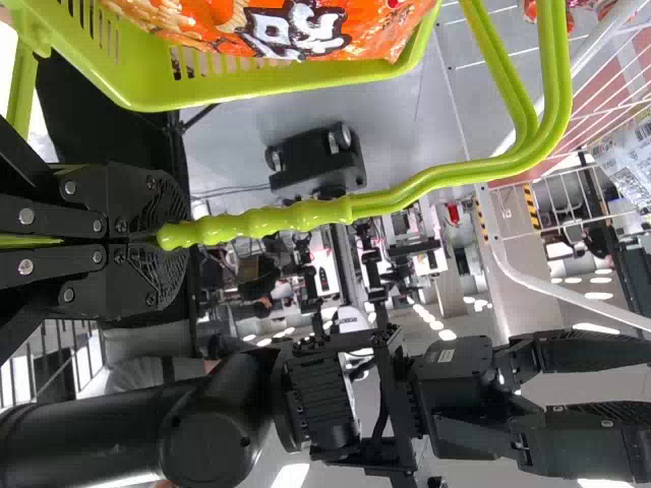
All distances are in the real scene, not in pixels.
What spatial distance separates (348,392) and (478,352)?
4.07 inches

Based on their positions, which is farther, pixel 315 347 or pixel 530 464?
pixel 315 347

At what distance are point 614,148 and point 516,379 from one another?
1.224 ft

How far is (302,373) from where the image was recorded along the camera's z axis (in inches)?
12.21

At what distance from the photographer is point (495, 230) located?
1.853 ft

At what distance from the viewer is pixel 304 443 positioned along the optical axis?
1.032ft

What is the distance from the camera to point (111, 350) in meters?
1.030

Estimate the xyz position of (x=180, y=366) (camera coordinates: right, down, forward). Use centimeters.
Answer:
(-40.6, 35.7, 112.0)

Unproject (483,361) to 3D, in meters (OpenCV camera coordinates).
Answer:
(0.104, 0.080, 0.261)

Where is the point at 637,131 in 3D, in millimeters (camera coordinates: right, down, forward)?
(353, -123, 447)

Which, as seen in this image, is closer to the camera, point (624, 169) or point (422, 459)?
point (422, 459)

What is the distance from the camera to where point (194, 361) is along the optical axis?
45.74 inches

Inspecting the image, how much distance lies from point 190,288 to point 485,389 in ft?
3.281

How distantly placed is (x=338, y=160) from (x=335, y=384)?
6.890 feet

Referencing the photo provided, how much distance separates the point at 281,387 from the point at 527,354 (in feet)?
0.606

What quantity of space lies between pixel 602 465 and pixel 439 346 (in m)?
0.134

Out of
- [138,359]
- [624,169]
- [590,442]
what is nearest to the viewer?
[590,442]

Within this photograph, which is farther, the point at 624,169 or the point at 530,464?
the point at 624,169

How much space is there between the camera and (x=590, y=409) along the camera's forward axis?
0.204m

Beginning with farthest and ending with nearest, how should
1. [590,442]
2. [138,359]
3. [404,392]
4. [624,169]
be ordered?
[138,359] → [624,169] → [404,392] → [590,442]

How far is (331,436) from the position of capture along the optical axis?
1.016ft

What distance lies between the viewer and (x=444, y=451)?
0.838 ft

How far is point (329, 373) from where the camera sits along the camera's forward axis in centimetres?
30.8
